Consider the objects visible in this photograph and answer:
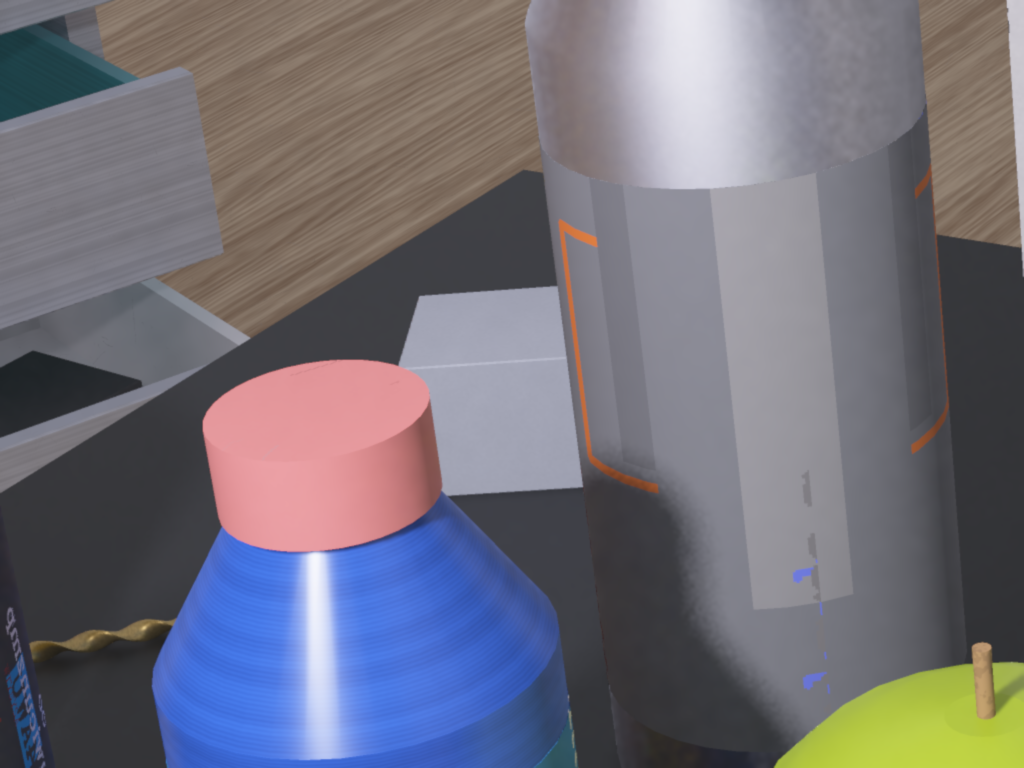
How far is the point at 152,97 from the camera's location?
59.87 inches

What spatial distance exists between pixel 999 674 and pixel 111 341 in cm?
129.2

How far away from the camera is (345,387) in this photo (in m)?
0.44

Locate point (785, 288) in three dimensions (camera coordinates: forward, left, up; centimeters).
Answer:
(50.4, -4.2, 1.5)

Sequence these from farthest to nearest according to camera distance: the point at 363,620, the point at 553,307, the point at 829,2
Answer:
the point at 553,307, the point at 829,2, the point at 363,620

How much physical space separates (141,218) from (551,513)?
90.3 cm

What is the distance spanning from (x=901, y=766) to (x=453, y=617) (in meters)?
0.06

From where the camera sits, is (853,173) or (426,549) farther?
(853,173)

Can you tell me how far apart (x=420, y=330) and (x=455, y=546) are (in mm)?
242

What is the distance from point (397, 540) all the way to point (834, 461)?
0.364 feet

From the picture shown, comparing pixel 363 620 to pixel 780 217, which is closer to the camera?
pixel 363 620

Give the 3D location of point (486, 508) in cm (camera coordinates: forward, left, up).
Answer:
(66.3, 0.5, -2.5)

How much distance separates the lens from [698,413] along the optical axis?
0.52 m

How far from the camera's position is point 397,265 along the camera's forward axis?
0.78m

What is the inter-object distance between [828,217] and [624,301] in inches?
1.37

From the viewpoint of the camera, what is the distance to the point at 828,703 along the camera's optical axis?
1.756 feet

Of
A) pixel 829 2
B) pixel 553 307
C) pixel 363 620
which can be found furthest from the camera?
pixel 553 307

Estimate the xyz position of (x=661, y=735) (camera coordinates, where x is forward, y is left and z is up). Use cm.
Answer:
(54.9, -2.5, -5.8)

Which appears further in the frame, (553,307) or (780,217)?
(553,307)

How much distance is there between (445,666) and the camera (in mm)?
427

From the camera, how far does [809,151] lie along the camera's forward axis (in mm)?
496

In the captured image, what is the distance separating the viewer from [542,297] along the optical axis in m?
0.68

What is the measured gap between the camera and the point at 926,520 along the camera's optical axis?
0.53 metres
